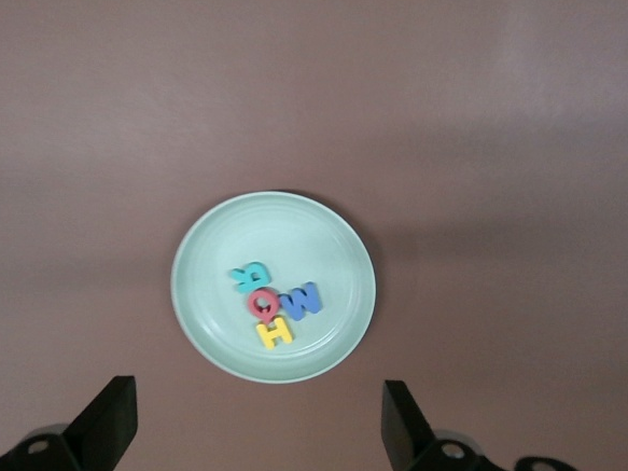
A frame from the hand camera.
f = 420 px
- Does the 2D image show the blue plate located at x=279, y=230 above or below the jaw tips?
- above
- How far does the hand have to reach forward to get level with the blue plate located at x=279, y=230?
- 10.1 inches
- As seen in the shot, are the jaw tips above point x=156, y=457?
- yes
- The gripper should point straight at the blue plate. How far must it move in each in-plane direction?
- 0.1 inches to the right, 2.1 inches up
